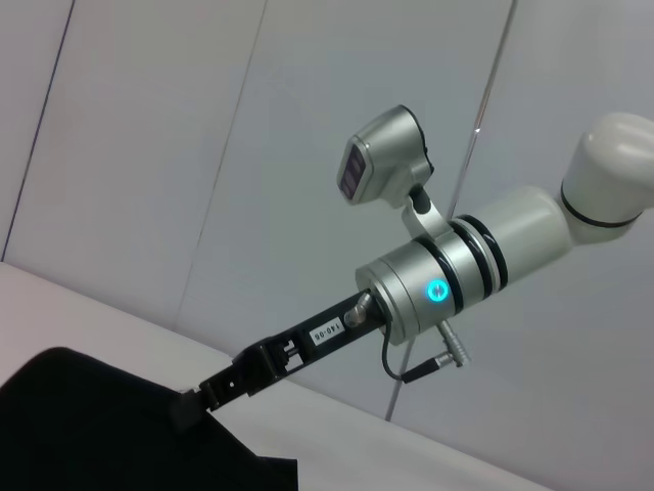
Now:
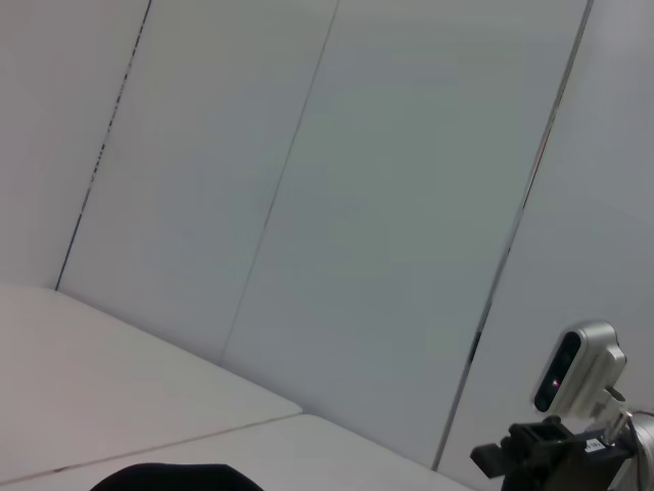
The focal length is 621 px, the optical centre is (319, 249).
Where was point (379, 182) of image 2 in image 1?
[326, 139]
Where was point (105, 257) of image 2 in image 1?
[51, 225]
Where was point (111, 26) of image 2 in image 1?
out of view
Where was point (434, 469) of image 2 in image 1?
[388, 418]
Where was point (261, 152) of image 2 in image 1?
[206, 112]
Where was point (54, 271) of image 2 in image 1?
out of view
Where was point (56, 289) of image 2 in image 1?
[2, 261]
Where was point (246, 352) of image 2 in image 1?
[200, 315]
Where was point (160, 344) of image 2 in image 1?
[112, 311]
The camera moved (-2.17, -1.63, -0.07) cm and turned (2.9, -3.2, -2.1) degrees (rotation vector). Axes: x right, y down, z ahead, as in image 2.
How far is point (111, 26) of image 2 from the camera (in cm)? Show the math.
Same point in image 1: out of view, so can't triangulate
Depth ≈ 110.8 cm
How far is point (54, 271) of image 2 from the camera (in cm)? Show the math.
Same point in image 1: out of view, so can't triangulate
Depth ≈ 115.3 cm
